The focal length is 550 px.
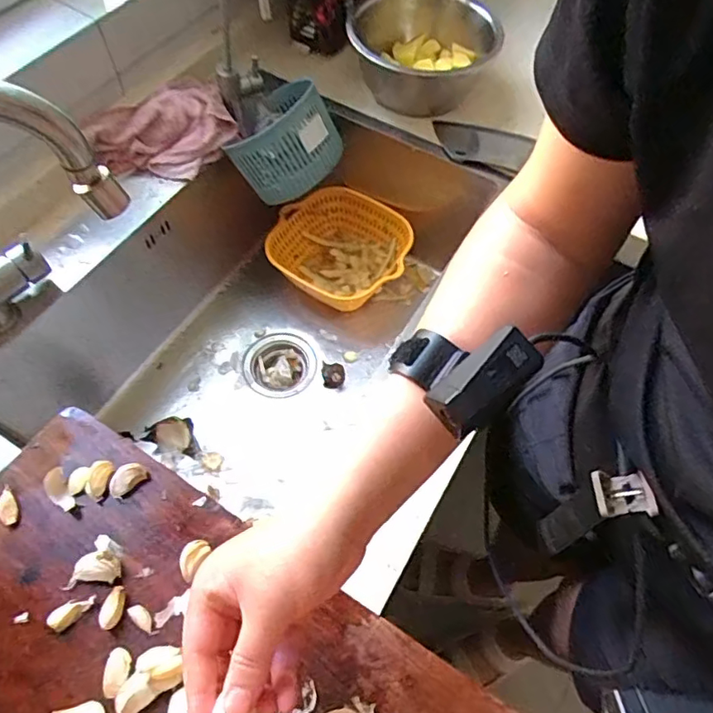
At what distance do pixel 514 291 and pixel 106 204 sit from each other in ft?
0.985

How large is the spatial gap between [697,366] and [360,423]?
56.7cm

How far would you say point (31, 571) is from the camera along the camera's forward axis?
451 millimetres

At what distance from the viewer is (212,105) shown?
70.4 cm

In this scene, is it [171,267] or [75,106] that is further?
[171,267]

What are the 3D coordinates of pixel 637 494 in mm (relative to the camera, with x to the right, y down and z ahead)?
(171, 84, 333)

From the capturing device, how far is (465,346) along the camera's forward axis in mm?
356

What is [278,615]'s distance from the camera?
0.304 metres

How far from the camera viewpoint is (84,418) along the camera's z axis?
1.688 feet

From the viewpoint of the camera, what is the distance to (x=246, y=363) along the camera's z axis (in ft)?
2.706

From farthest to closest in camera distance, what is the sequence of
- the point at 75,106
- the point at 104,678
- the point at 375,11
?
the point at 375,11, the point at 75,106, the point at 104,678

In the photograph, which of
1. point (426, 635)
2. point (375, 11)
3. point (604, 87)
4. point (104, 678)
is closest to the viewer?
point (604, 87)

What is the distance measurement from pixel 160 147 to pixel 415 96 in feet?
1.187

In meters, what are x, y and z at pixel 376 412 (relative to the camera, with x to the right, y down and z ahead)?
(0.030, 0.082, 0.807)

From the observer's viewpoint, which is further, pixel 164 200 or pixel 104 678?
pixel 164 200

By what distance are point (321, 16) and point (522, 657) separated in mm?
1178

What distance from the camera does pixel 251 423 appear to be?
780mm

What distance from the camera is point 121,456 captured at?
49.8cm

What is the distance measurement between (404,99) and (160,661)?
0.735 metres

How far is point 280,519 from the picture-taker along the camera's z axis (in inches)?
28.27

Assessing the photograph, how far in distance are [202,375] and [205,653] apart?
52.9 centimetres

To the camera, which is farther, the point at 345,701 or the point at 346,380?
the point at 346,380

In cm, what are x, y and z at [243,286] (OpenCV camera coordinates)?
(-18.3, -11.3, 89.0)
